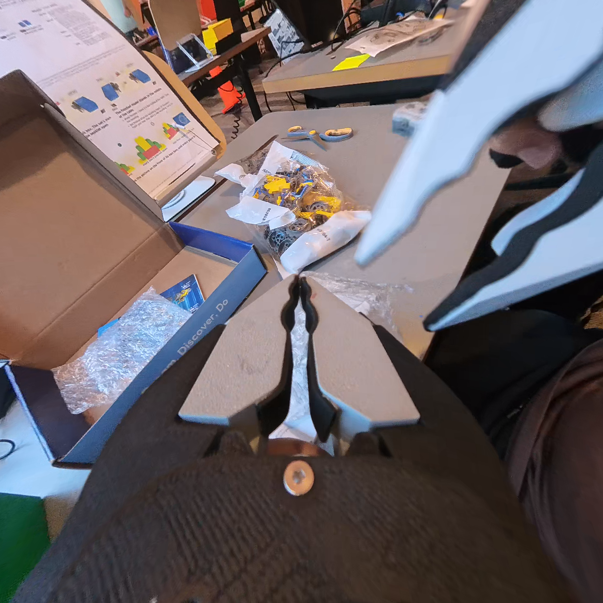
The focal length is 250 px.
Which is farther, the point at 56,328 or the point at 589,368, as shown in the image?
the point at 56,328

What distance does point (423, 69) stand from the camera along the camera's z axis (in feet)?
1.863

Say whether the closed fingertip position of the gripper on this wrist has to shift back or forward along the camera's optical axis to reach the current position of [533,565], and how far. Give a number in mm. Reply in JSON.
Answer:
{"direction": "back", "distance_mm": 110}

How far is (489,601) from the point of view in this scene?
3.7cm

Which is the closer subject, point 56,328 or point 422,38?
point 56,328

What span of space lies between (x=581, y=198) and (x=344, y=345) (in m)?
0.093

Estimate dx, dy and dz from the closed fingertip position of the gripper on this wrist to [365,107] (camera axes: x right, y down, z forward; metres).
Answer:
(0.172, -0.508, 0.532)

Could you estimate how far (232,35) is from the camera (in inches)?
67.76

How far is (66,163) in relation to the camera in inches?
15.70

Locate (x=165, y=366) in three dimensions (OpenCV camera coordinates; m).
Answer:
(-0.167, 0.080, 0.310)

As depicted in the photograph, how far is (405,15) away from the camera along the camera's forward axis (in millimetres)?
740

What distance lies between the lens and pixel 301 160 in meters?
0.473

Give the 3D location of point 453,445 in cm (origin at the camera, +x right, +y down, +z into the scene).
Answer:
(3.5, 3.3, 5.9)

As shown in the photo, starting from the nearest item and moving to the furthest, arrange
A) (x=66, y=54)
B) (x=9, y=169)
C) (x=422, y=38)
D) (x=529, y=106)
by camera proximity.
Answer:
(x=529, y=106) → (x=9, y=169) → (x=66, y=54) → (x=422, y=38)

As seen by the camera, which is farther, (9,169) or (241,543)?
(9,169)

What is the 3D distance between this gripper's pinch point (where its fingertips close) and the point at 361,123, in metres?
0.669

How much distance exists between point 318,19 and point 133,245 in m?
0.981

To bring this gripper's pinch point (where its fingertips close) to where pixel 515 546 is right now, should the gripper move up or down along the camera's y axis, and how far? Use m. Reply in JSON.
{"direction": "down", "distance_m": 0.057}

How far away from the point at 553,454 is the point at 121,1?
8237 millimetres

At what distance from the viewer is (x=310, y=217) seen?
1.304 feet

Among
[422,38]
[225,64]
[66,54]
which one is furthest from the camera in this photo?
[225,64]

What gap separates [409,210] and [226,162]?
771mm

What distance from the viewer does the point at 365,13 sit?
34.40 inches

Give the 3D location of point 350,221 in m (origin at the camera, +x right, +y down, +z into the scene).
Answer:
(0.073, -0.119, 0.376)

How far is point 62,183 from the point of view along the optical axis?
1.302ft

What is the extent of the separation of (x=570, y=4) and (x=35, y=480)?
0.550m

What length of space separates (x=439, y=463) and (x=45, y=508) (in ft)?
1.430
